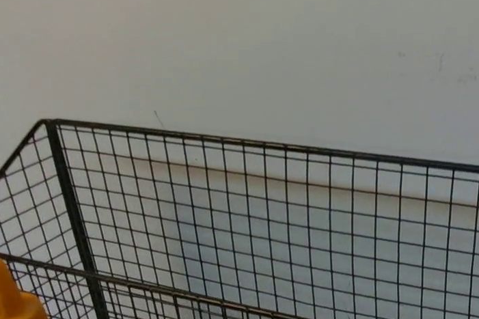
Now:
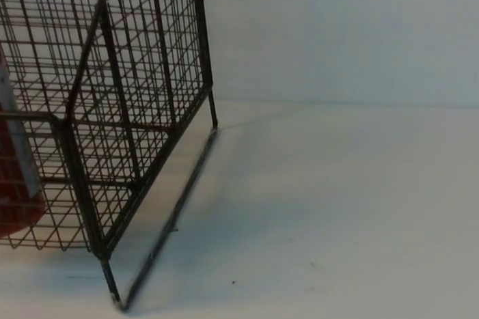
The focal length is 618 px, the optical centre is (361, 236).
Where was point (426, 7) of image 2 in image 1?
out of view
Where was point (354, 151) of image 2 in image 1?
out of view
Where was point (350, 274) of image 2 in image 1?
out of view
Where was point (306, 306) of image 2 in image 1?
out of view
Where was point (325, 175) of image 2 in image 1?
out of view
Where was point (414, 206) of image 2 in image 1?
out of view
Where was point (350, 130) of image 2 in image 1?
out of view
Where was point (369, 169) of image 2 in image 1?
out of view
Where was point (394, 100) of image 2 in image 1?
out of view
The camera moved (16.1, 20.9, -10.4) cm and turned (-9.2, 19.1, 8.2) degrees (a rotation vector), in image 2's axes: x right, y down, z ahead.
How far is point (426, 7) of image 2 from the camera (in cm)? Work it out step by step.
In image 1: out of view, so can't triangulate
Depth ≈ 52.9 cm
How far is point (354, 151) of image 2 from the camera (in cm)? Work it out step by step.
In image 1: out of view, so can't triangulate
Depth ≈ 51.3 cm
